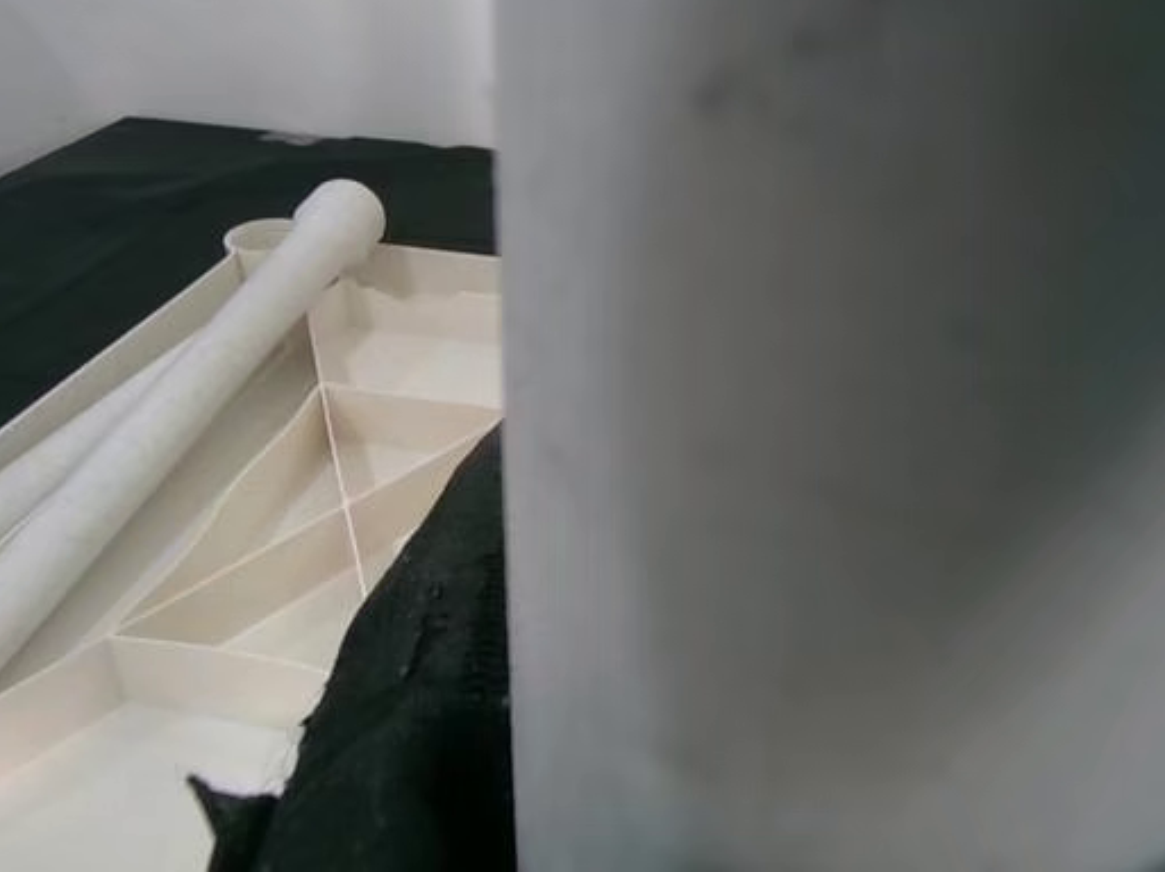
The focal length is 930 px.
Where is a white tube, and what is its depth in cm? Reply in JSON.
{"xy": [7, 600], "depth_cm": 30.2}
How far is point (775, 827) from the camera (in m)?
0.06
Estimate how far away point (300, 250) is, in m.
0.48
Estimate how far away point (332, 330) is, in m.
0.47
